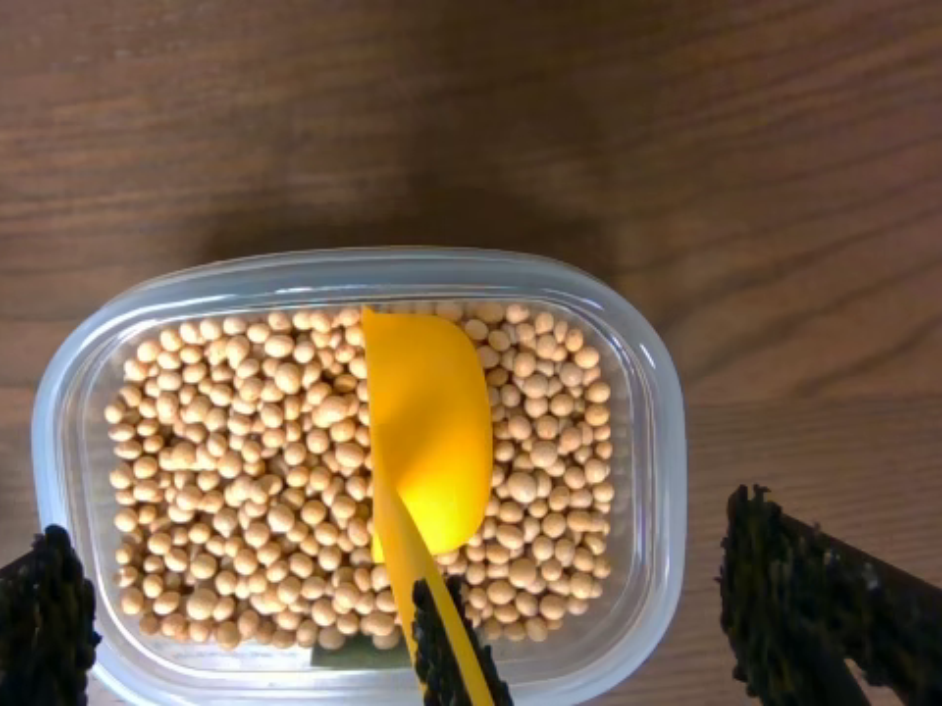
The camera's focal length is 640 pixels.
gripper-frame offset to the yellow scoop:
1.0 cm to the right / 0.2 cm up / 6.1 cm forward
